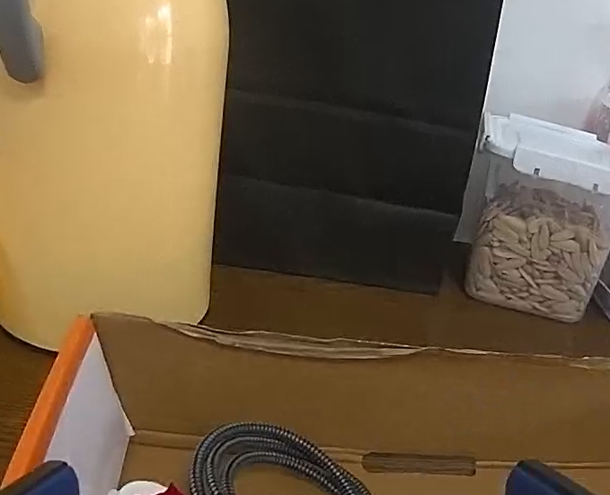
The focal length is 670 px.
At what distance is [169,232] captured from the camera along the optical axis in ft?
1.194

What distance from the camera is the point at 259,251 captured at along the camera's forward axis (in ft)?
1.617

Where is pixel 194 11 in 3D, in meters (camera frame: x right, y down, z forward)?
(-0.055, -0.121, 0.324)

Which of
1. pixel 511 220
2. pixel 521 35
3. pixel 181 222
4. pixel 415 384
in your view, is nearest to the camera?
pixel 415 384

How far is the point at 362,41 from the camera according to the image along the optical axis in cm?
43.7

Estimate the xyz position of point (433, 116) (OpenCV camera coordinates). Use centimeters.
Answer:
(8.8, -9.1, 45.0)

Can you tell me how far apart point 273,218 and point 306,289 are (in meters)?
0.057

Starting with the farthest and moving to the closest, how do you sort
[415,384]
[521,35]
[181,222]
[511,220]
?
[521,35] → [511,220] → [181,222] → [415,384]

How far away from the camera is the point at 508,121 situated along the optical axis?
0.509m

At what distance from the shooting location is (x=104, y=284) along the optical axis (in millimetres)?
351

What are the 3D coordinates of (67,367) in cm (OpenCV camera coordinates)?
(-9.1, 4.5, 24.2)

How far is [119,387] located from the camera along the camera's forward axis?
0.967 ft

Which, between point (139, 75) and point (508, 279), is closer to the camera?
point (139, 75)

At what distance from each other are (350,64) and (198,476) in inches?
11.89

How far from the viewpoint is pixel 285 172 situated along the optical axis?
1.557ft

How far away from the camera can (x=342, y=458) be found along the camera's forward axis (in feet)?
1.034

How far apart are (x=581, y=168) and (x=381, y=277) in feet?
0.547

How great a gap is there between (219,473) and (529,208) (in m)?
0.309

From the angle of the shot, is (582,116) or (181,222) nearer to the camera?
(181,222)

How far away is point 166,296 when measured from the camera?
38.1 cm

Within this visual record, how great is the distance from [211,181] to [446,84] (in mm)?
174

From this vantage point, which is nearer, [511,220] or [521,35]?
[511,220]

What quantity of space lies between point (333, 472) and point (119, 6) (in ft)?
0.782
